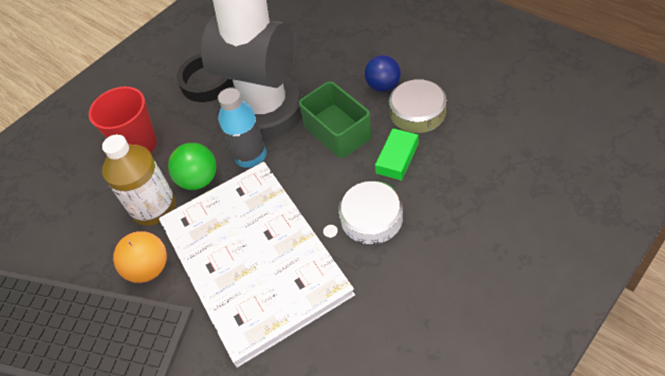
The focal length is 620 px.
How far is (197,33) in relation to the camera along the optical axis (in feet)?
3.718

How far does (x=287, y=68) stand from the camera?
90.6 centimetres

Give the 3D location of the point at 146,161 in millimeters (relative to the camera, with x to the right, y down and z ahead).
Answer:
(-248, -36, 826)

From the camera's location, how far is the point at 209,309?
31.00 inches

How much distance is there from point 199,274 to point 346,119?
328 mm

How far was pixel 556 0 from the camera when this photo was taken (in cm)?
105.2

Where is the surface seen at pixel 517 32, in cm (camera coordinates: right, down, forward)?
(30.8, -26.0, 103.6)

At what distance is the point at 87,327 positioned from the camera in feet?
2.610

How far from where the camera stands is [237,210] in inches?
34.28

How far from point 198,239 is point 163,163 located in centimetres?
17.4

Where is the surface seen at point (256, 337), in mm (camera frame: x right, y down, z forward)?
(-93, 181, 759)

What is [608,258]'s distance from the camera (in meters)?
0.784

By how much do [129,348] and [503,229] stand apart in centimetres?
50.0

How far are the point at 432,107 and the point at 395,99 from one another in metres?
0.057

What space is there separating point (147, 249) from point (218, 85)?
0.329 meters

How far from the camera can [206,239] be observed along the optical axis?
0.849 m

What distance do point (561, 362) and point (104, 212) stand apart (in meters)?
0.653

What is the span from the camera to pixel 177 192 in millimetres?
925
